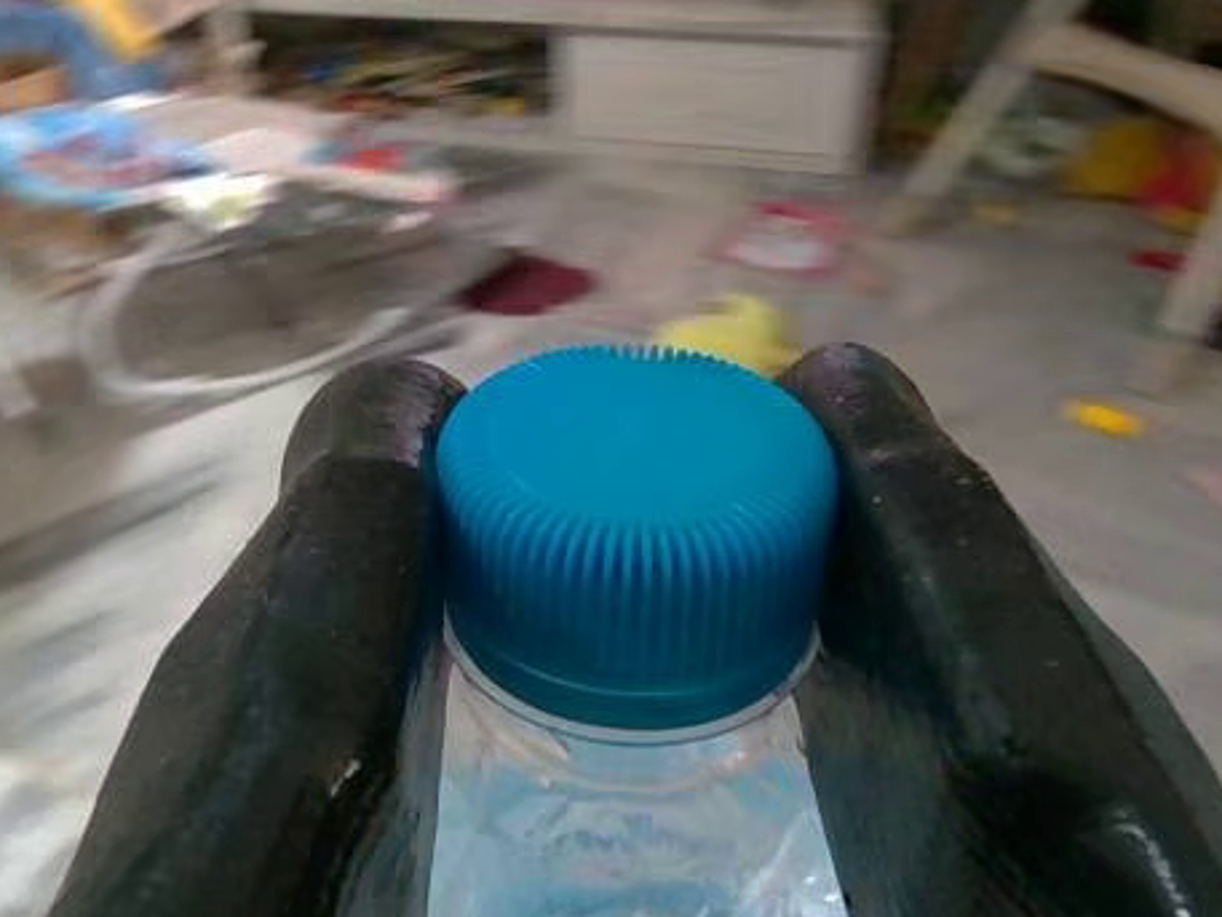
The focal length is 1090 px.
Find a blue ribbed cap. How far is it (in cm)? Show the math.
Location: (635, 495)
Endpoints: (447, 538), (827, 538)
Apparent size = 827 - 447 = 380 px
True size ≈ 2.6 cm
Distance from the camera = focal length × true size / apparent size = 1090 × 2.6 / 380 = 7.5 cm
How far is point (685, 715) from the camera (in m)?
0.07
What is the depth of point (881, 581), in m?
0.07
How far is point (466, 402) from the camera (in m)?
0.08
